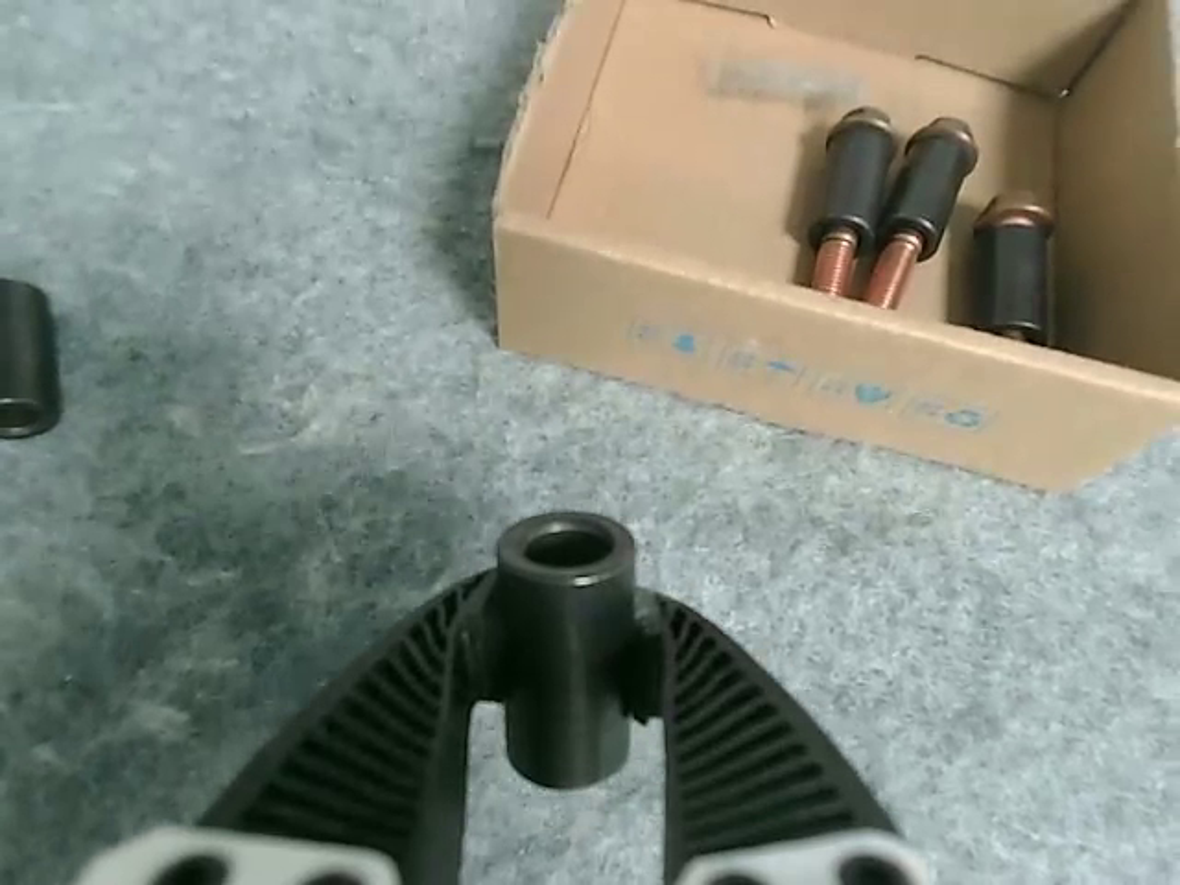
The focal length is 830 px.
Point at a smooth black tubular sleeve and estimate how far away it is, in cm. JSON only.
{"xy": [30, 388], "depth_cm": 18.8}
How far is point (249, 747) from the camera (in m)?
0.169
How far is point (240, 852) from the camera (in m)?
0.070
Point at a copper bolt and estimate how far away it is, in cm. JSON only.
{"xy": [898, 257], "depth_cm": 22.8}
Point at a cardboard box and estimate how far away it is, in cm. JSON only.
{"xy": [657, 194], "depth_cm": 24.3}
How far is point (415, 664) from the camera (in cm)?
10.4
